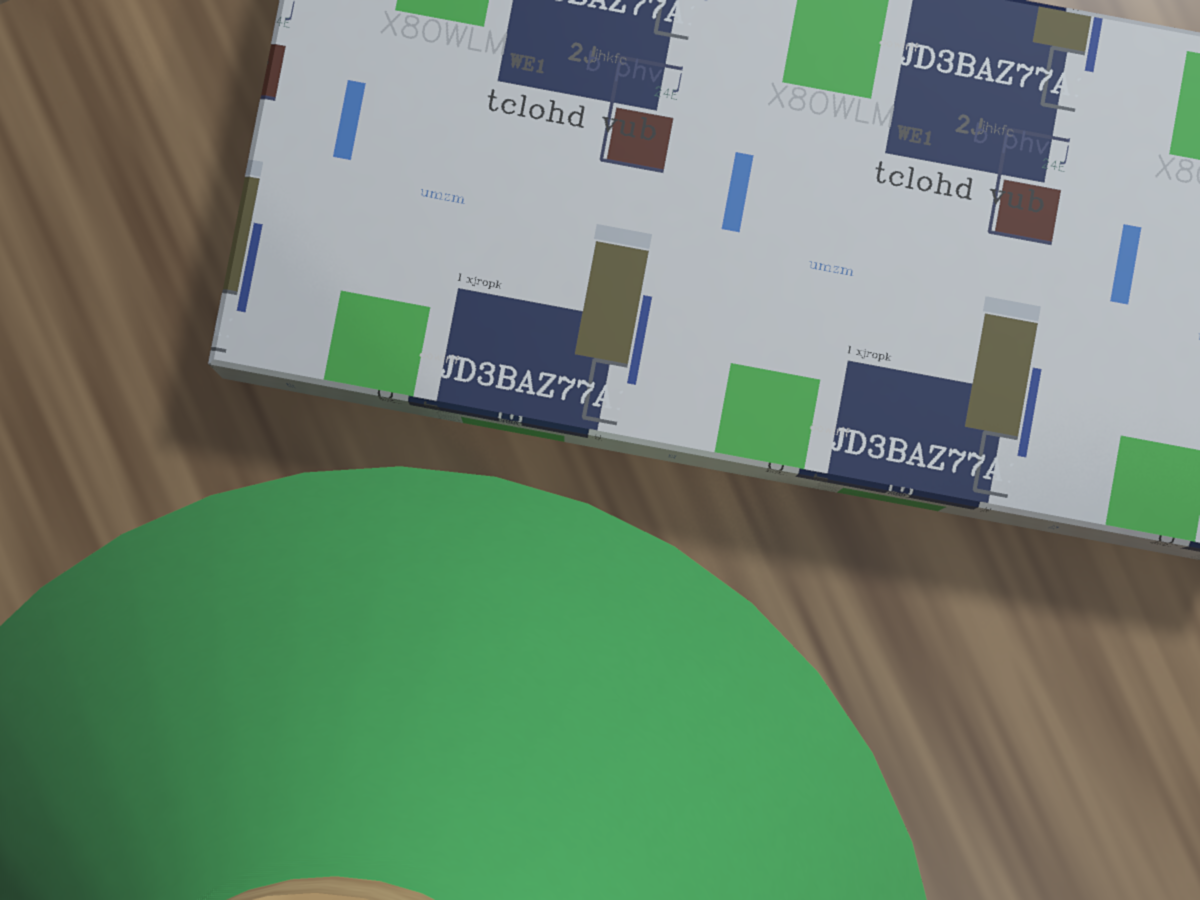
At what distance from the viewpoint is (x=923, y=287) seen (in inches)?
18.24

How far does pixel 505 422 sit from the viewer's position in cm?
46.7

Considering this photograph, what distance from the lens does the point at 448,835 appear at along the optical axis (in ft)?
0.652

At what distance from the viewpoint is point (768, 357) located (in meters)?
0.462

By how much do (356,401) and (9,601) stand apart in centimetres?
6.2

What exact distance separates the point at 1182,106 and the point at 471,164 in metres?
0.106

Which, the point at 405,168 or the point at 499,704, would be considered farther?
the point at 405,168

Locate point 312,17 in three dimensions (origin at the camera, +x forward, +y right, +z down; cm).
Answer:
(46.5, -4.3, -6.4)

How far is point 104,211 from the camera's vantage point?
1.591 ft

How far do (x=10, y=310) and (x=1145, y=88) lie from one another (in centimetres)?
17.7

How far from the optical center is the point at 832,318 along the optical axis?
0.463m

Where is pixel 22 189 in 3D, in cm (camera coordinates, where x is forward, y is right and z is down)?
(48.5, -9.0, -4.0)

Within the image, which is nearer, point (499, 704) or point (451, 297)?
point (499, 704)

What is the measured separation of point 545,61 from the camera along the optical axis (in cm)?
46.5

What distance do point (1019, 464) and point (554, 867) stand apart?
269mm

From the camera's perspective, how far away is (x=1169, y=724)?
1.578 ft

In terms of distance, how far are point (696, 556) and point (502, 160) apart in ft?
0.225

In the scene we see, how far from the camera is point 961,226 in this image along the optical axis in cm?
46.4

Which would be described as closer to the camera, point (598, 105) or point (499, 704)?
point (499, 704)

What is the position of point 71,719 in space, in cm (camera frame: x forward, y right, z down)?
(22.6, -3.8, 1.9)

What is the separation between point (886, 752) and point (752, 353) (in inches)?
2.63
